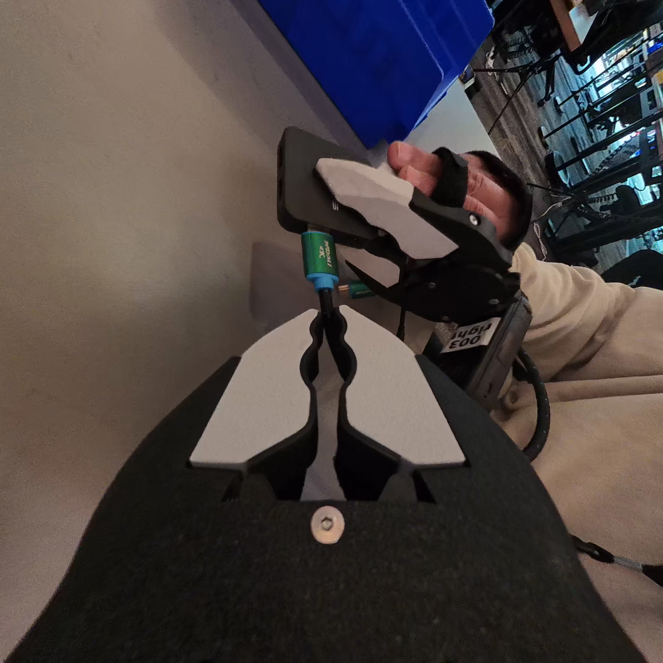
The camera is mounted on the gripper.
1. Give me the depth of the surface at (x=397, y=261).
Approx. 7.4 inches.
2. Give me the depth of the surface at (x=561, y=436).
Approx. 11.5 inches.
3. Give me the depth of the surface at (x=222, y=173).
Approx. 8.6 inches.
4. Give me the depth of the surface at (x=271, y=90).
Approx. 10.2 inches.
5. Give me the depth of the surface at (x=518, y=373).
Approx. 16.2 inches.
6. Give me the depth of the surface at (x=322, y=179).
Approx. 6.3 inches.
